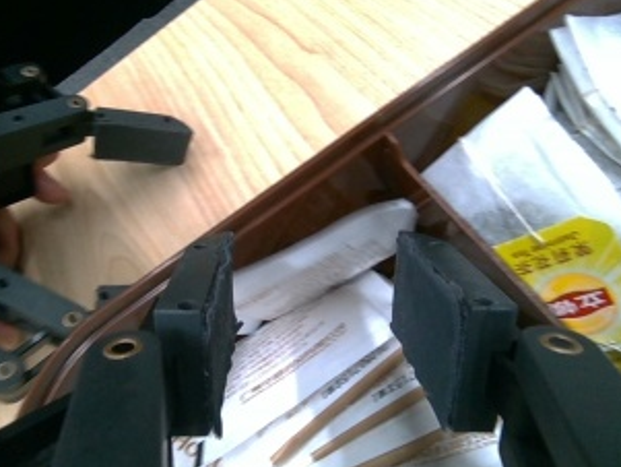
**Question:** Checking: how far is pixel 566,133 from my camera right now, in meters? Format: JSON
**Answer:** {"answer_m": 0.113}

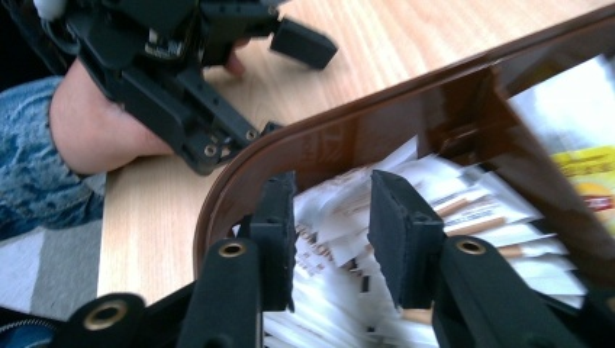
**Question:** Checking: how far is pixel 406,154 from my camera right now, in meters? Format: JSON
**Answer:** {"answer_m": 0.150}

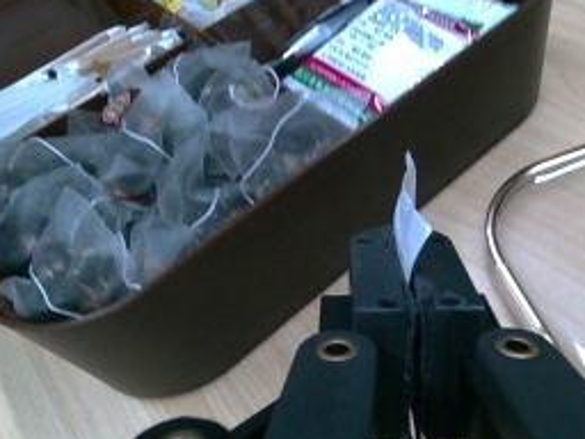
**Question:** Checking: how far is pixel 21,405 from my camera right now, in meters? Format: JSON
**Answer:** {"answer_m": 0.211}

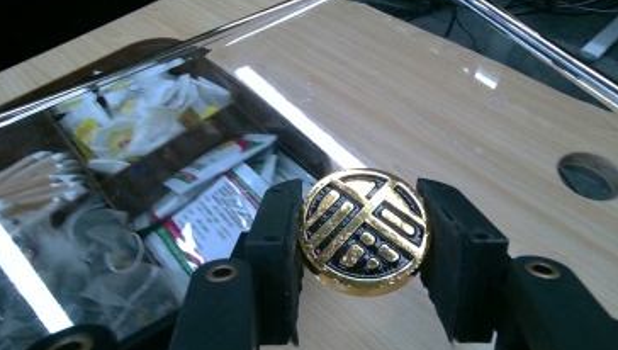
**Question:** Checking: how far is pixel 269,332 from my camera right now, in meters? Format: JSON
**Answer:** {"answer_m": 0.075}

